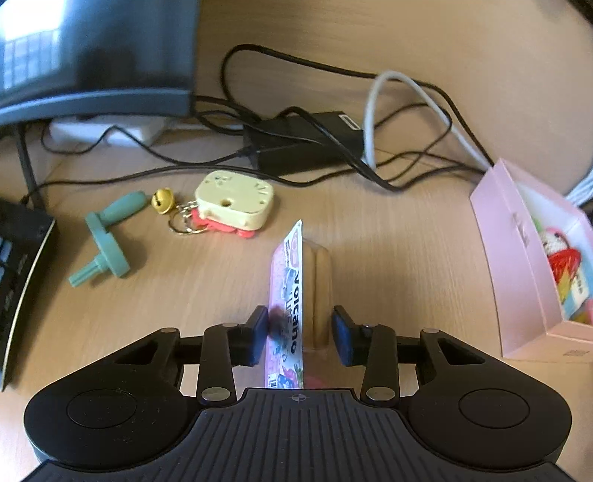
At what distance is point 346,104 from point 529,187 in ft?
0.773

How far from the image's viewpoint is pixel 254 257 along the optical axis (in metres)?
0.193

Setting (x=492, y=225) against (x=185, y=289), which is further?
(x=492, y=225)

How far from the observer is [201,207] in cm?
19.0

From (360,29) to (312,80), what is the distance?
0.074m

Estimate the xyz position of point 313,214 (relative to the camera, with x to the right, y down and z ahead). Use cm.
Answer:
(1.4, -2.2, 22.5)

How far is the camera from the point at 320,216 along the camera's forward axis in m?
0.225

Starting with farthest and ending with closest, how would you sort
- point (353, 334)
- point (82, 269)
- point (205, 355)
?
point (82, 269) → point (353, 334) → point (205, 355)

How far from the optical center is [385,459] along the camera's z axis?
4.1 centimetres

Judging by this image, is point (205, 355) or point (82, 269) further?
point (82, 269)

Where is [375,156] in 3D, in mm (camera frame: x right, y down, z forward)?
(86, -93, 290)

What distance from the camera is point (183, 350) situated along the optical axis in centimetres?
8.3

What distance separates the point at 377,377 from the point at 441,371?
0.059ft

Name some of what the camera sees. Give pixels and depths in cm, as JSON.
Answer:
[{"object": "tilted packet", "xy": [286, 297], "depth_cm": 12.6}, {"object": "wooden desk", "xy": [390, 252], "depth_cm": 21.3}]

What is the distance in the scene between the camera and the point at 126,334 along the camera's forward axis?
5.64 inches

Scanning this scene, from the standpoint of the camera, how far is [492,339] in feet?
0.571

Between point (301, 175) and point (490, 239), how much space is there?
195mm

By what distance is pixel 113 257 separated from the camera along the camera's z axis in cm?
15.2
